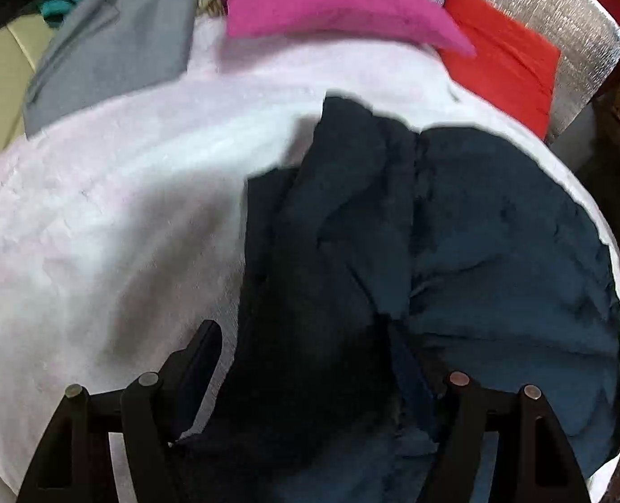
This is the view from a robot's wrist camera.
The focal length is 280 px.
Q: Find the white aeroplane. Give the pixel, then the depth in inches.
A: I don't see any white aeroplane in this image.
Q: which one closer to camera, pixel <533, 322> or the folded grey garment at <122, 48>? Tell me briefly.
A: Pixel <533, 322>, it seems.
Q: Can the camera see the dark navy garment right now?
A: Yes
